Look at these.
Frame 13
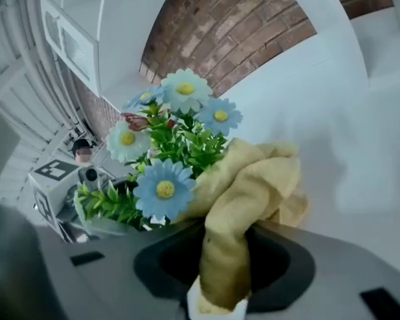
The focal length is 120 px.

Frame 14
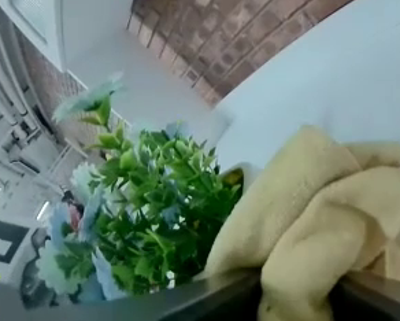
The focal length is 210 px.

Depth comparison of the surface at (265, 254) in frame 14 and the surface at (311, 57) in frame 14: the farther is the surface at (311, 57) in frame 14.
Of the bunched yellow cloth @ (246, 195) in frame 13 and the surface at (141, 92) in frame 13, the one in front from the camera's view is the bunched yellow cloth @ (246, 195) in frame 13.
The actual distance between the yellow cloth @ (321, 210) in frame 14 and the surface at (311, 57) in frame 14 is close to 47 cm.
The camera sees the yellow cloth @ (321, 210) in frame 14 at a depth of 8 cm.
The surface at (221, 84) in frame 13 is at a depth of 53 cm.
